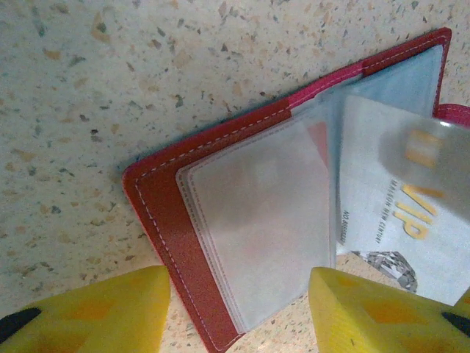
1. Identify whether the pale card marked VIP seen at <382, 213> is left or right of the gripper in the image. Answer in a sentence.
Compared with the jaws, the pale card marked VIP seen at <382, 213> is off to the right.
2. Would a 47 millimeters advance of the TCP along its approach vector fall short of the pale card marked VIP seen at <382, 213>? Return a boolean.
false
